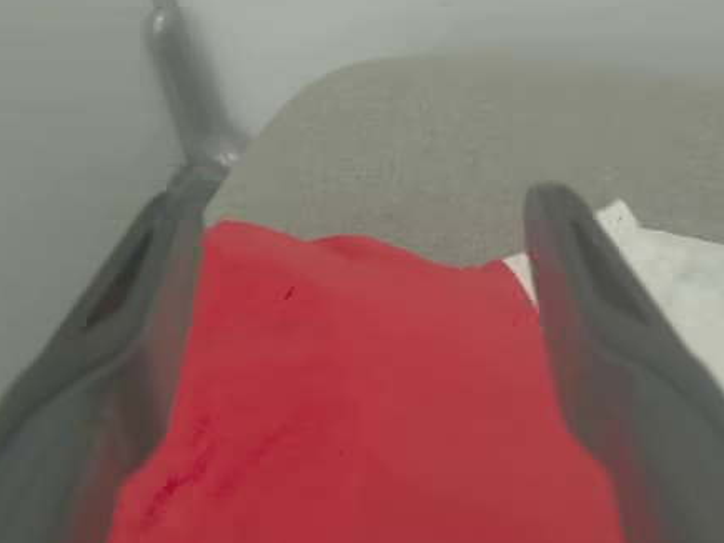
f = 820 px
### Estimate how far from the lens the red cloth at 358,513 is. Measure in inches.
9.7 in

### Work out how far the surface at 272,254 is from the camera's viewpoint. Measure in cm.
32.2 cm

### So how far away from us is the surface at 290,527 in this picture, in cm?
24.9 cm

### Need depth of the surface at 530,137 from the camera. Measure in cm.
42.9 cm

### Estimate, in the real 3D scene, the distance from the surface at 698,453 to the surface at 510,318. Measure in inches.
9.5 in

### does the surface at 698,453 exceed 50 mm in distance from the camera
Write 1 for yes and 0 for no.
1

